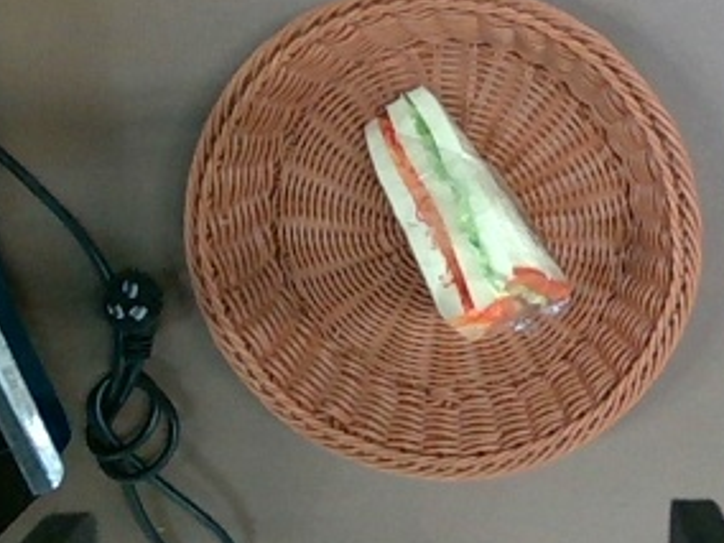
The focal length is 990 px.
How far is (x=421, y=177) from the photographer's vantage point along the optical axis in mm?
534

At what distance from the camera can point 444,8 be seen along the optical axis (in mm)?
533

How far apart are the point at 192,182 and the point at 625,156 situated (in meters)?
0.248

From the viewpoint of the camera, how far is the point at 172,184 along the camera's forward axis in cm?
64.2

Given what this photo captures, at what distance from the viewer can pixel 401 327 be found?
62.3cm

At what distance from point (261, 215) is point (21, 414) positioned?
0.168m

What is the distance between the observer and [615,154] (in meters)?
0.560

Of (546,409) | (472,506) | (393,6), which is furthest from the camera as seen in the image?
(472,506)

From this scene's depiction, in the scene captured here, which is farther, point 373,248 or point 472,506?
point 472,506

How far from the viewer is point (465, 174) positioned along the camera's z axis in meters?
0.529

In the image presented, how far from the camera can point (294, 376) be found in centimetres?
61.8

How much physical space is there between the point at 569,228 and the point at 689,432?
0.158 meters

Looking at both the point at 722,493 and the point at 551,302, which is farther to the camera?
the point at 722,493

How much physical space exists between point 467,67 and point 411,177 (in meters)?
0.080

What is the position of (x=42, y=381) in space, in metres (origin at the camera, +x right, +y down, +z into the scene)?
(-0.192, 0.064, 0.656)

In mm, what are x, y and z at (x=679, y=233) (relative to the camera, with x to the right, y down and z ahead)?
(176, -21, 533)

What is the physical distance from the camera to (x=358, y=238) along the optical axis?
24.18 inches

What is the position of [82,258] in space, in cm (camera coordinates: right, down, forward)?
(-17.4, -1.1, 66.9)

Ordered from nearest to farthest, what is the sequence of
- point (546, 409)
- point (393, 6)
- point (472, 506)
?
point (393, 6), point (546, 409), point (472, 506)

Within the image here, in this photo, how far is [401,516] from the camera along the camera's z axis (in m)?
0.679

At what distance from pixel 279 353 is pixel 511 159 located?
7.13 inches

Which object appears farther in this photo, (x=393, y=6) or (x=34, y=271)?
(x=34, y=271)

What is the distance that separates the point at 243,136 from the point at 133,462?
0.235 meters
